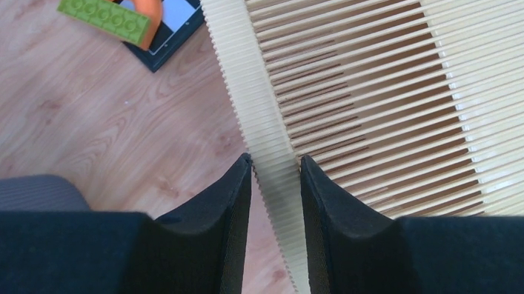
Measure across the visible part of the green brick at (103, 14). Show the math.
Physical span ≈ 3.1 cm
Opposite edges: (98, 28), (109, 1)
Apparent span = √((109 − 98)² + (28 − 1)²) = 29 px
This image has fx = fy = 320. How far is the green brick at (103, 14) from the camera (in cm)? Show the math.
Distance from the camera = focal length × physical span / apparent span = 320 × 3.1 / 29 = 34.2 cm
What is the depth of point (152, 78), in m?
0.391
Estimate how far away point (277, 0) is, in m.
0.150
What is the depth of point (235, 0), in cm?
14.5
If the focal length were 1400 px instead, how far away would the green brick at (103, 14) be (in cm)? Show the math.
Distance from the camera = focal length × physical span / apparent span = 1400 × 3.1 / 29 = 149.7 cm
